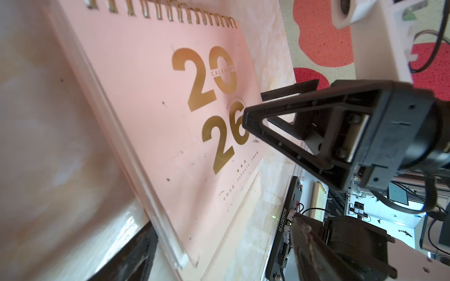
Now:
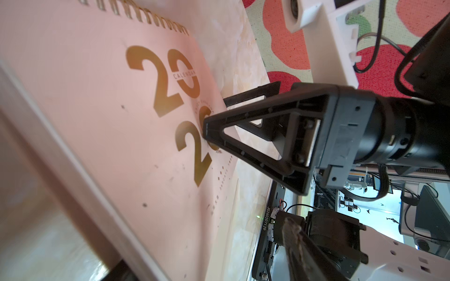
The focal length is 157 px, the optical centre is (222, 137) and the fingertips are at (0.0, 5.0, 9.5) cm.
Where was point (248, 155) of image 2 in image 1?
[286, 147]
